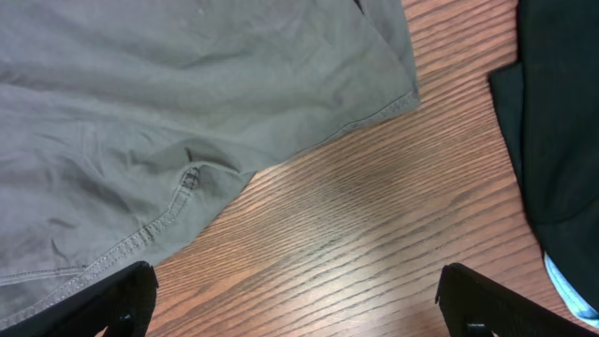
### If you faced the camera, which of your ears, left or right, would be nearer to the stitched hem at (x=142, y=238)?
Right.

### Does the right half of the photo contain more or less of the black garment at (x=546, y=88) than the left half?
More.

